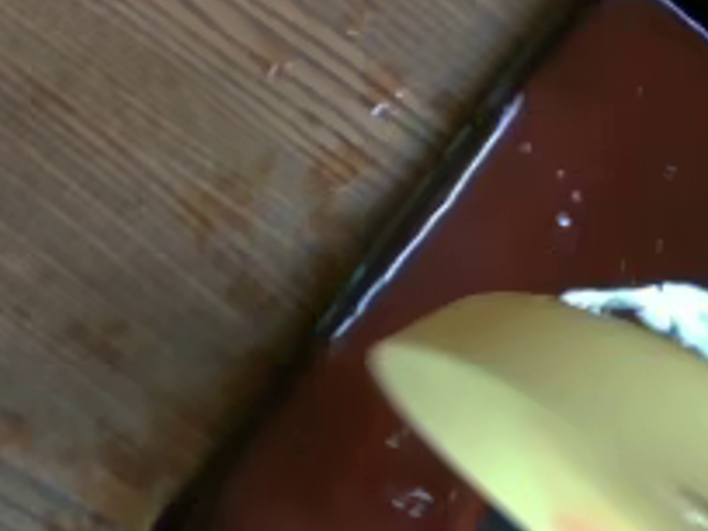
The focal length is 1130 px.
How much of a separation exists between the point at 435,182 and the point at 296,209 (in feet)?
0.154

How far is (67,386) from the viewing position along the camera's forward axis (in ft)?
1.268

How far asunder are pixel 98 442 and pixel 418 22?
0.175 metres

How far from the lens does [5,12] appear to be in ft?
1.284

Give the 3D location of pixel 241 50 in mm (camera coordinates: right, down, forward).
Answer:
(-35, -71, 393)

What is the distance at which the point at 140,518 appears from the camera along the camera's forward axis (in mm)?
386

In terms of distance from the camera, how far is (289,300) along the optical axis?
0.389 metres

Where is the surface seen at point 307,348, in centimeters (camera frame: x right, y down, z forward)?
(-1.4, 2.8, 38.4)

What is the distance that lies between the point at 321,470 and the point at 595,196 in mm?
132

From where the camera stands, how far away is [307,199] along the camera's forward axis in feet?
1.282

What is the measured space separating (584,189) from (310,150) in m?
0.094

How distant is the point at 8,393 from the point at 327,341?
3.96 inches

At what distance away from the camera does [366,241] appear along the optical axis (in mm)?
391

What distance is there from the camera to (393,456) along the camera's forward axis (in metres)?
0.385

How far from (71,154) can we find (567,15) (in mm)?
168

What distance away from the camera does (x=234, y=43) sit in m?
0.393

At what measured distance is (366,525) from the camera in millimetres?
384

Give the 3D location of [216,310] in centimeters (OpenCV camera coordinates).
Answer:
(-4.3, 1.5, 38.9)
